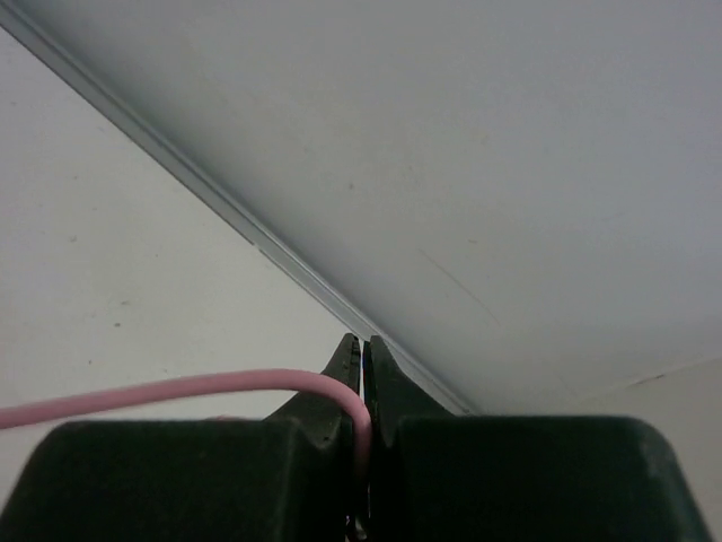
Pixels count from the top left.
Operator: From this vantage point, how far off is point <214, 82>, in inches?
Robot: Roughly 22.6in.
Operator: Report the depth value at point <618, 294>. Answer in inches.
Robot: It's about 22.9in away.
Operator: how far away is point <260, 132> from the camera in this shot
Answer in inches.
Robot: Around 23.6in.
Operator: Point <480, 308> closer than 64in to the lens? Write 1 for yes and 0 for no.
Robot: 1
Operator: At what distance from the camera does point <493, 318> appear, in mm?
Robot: 676mm from the camera.
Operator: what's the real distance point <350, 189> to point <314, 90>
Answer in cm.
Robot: That's roughly 13.5cm.
